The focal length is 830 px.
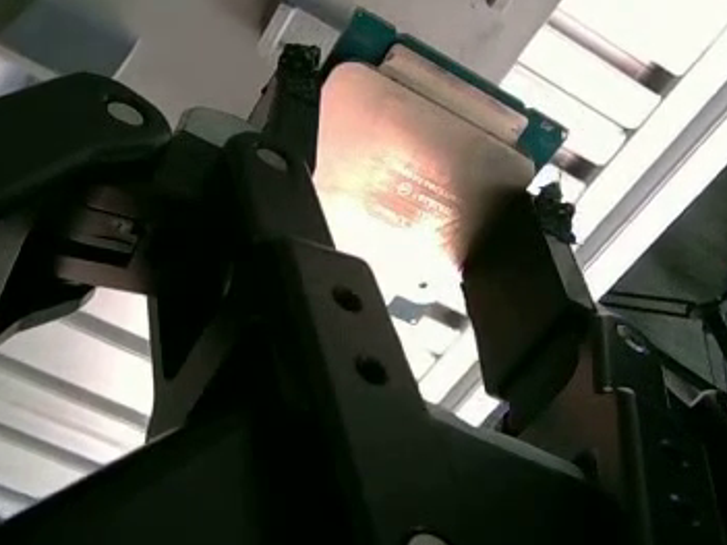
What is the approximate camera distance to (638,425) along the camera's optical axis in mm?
95

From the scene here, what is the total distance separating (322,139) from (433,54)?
24mm

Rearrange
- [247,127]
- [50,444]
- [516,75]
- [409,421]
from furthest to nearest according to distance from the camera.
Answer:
[50,444], [516,75], [247,127], [409,421]

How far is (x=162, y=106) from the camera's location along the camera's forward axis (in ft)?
0.89

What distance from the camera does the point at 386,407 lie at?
0.08 metres

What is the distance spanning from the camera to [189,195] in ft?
0.34

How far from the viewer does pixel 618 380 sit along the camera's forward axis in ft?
0.35

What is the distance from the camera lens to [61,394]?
0.36 metres

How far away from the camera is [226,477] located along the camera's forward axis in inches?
2.83

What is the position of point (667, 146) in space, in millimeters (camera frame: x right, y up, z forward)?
(106, 44, 286)

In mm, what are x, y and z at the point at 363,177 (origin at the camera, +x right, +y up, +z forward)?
(0, 17, 143)

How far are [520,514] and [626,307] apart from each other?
125.3 cm

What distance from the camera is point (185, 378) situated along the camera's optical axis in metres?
0.10

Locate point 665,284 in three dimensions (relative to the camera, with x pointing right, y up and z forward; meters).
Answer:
(0.508, -0.020, 1.393)

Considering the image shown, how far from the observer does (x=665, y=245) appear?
1.35m

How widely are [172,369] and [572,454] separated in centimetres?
5.1

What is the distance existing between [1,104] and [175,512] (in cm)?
5.5

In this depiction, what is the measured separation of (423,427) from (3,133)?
0.186 ft

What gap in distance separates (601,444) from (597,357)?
0.063 feet

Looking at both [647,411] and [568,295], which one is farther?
[568,295]

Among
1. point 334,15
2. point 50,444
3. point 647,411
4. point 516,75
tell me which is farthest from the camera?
point 50,444

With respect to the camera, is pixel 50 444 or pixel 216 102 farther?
pixel 50 444

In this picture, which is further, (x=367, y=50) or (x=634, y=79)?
(x=634, y=79)
